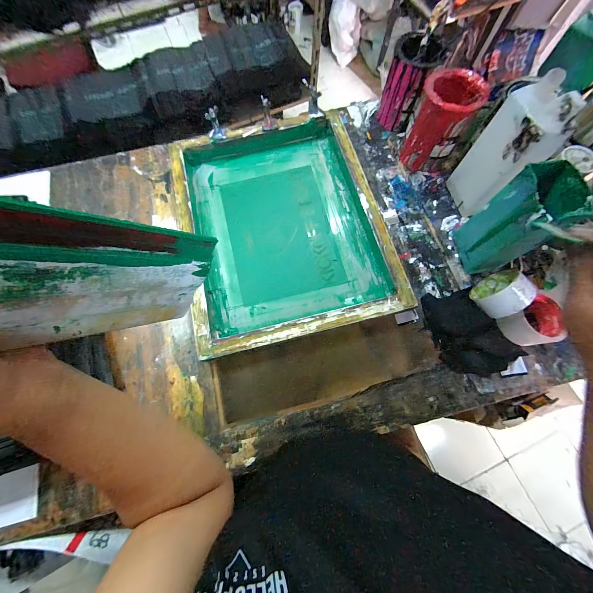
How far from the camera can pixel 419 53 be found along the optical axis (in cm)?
54.4

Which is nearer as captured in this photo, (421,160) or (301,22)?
(421,160)

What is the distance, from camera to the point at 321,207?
0.579 meters

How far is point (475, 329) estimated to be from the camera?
0.472m

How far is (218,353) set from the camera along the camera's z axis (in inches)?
17.45

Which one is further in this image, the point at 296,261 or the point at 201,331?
the point at 296,261

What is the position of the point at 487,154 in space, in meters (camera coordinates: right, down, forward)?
(0.335, -0.249, 0.450)

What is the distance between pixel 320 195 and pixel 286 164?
4.86 inches

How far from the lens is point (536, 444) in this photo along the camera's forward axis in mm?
981

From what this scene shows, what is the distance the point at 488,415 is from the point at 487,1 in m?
1.852

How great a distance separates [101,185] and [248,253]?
1.373 feet

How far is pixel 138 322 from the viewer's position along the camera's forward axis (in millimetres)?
278

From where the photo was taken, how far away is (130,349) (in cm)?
49.3

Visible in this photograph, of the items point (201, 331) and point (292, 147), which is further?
point (292, 147)

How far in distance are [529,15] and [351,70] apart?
1084 mm

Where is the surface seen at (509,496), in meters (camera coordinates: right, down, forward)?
(0.881, 0.828, 1.060)

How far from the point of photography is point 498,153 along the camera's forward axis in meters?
0.430

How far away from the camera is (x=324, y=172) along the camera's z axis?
607mm

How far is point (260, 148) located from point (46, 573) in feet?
3.174

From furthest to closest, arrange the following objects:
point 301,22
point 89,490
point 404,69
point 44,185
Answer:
point 301,22, point 44,185, point 404,69, point 89,490

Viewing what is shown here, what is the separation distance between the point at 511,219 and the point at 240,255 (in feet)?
1.530

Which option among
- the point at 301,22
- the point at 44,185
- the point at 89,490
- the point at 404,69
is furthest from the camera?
the point at 301,22

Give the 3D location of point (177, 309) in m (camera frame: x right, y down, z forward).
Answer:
(-0.146, 0.016, 0.313)
